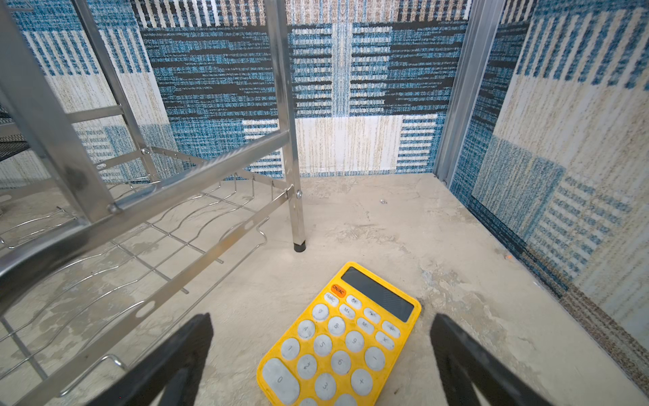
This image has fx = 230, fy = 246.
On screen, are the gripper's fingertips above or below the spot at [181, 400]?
Above.
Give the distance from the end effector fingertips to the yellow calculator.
12.0 cm.
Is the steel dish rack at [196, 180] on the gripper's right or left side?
Left.
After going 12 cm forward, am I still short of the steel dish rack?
No.
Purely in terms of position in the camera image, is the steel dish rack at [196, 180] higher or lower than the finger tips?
Higher.
